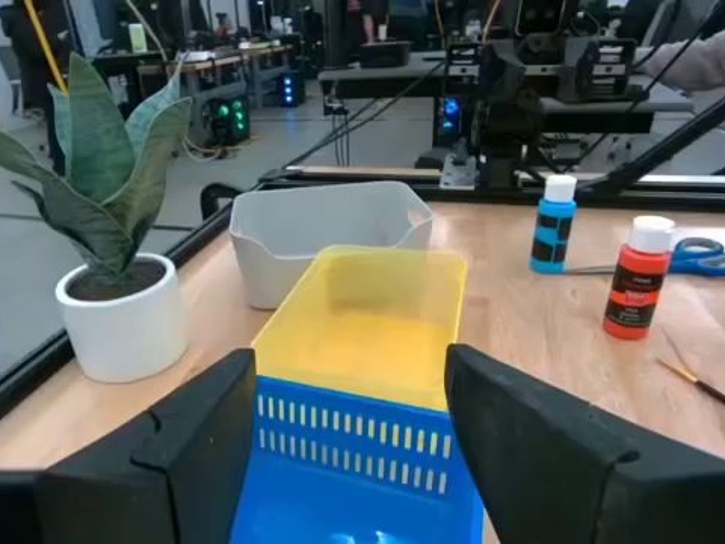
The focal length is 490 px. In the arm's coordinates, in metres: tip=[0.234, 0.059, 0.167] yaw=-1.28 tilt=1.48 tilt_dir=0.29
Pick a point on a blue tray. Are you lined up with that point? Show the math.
Blue tray: at (357, 476)
Spot straight below the gripper: below the image
Offset right in the image: about 0.011 m
Offset up in the image: about 0.122 m
Image right, in the arm's axes = (cos(yaw), sin(yaw)) = (cos(-1.28), sin(-1.28)) = (0.287, -0.958)
Image up, in the arm's axes = (-sin(yaw), cos(yaw)) = (0.958, 0.287)
Move = offset right * image right + offset up * image up = 0.011 * (0.287, -0.958) + 0.122 * (0.958, 0.287) = (0.120, 0.024) m
Target = tip + move = (0.234, 0.059) + (0.120, 0.024) = (0.354, 0.083) m
Length of the move = sqrt(0.120^2 + 0.024^2) = 0.122 m
Lined up (within 0.02 m)? 0.122 >= 0.02, so no
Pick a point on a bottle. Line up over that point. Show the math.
Bottle: at (639, 272)
Spot straight below the gripper: below the image
Offset right in the image: about 0.243 m
Offset up in the image: about 0.250 m
Image right, in the arm's axes = (cos(yaw), sin(yaw)) = (cos(-1.28), sin(-1.28)) = (0.287, -0.958)
Image up, in the arm's axes = (-sin(yaw), cos(yaw)) = (0.958, 0.287)
Move = offset right * image right + offset up * image up = 0.243 * (0.287, -0.958) + 0.250 * (0.958, 0.287) = (0.309, -0.161) m
Target = tip + move = (0.234, 0.059) + (0.309, -0.161) = (0.543, -0.102) m
Length of the move = sqrt(0.309^2 + (-0.161)^2) = 0.348 m
Lined up to begin with (within 0.02 m)? 0.348 >= 0.02, so no
